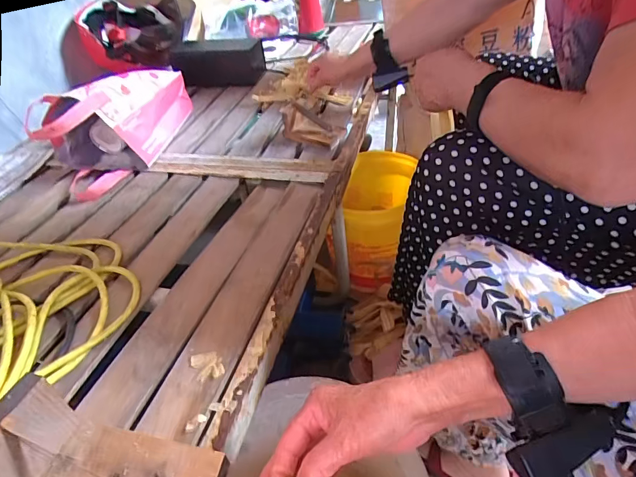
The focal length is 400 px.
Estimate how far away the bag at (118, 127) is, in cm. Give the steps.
Opposite edges: (55, 155), (183, 79)
True span ≈ 29.7 cm
Apparent span = sqrt((183 - 55)^2 + (155 - 79)^2) = 149 px
Depth = focal length * true span / apparent span = 400 * 29.7 / 149 = 79.7 cm
